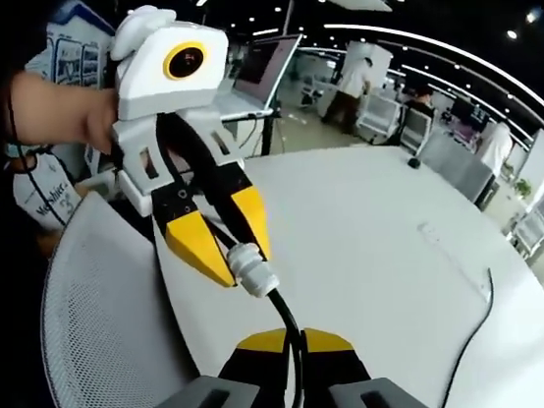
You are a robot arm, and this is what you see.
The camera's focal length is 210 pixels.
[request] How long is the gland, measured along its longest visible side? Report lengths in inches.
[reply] I'd say 1.3 inches.
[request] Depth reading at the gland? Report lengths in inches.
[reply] Roughly 4.3 inches.
